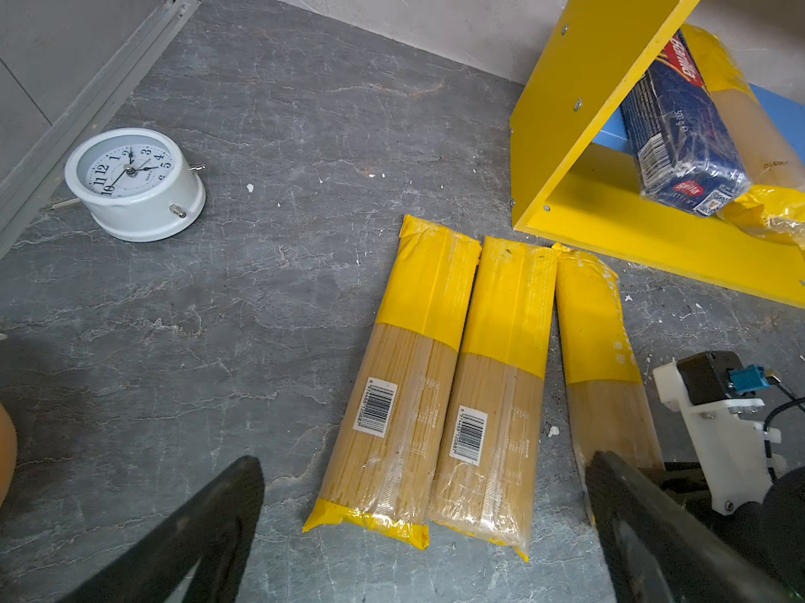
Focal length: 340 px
Does the end effector need a leftward or rightward shift to align with the dark-blue box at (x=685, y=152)?
a. left
b. right
b
Give the depth of the dark-blue box relative to the camera.
a. 42 cm
b. 25 cm
b
The white alarm clock is on the left or the right of the end effector?
a. right
b. left
b
remaining TCP advance to the white alarm clock?
a. 23 cm
b. 52 cm
c. 77 cm
d. 35 cm
a
